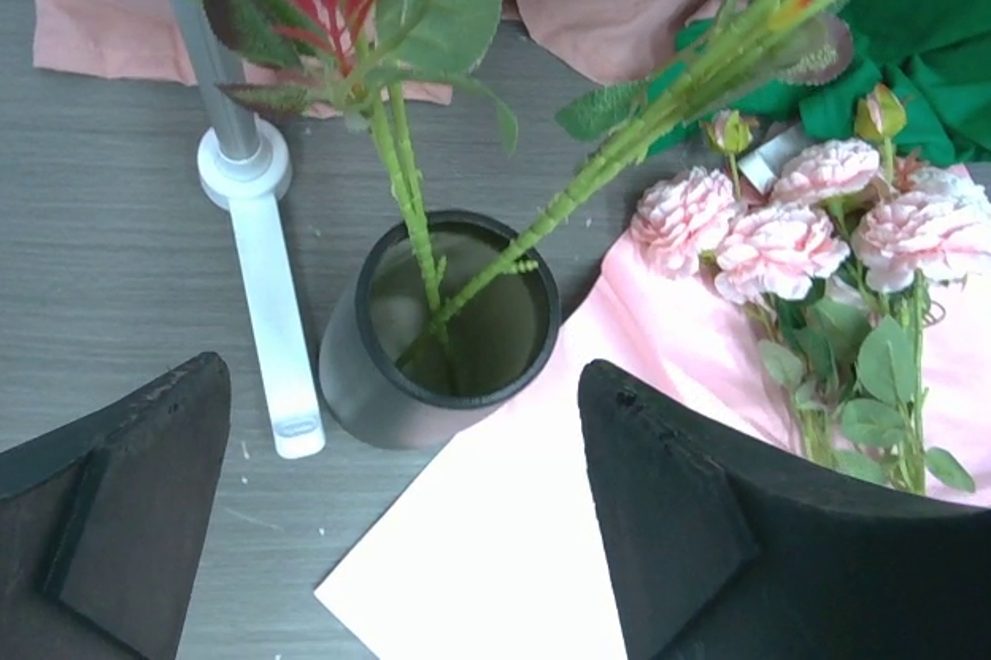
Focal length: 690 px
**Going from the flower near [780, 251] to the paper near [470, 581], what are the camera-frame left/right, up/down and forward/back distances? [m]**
0.187 m left; 0.200 m down; 0.002 m forward

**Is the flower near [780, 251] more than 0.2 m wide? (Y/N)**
N

